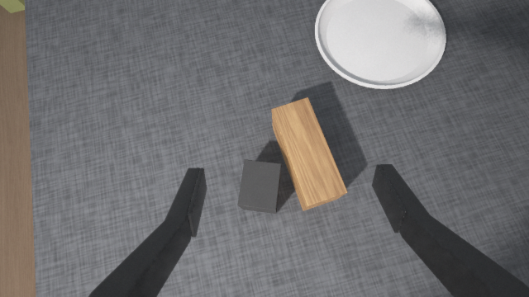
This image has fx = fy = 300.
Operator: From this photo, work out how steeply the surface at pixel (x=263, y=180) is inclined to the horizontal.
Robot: roughly 0°
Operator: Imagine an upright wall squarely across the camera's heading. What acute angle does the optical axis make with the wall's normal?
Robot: roughly 73°
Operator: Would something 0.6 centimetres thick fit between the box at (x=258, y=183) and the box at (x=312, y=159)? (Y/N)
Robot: Y
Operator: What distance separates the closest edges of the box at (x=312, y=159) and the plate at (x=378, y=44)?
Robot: roughly 8.8 centimetres
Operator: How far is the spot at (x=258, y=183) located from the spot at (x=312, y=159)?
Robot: roughly 7.5 centimetres
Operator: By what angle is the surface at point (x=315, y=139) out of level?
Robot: roughly 0°
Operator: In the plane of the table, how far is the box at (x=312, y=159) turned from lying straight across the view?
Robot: roughly 72°
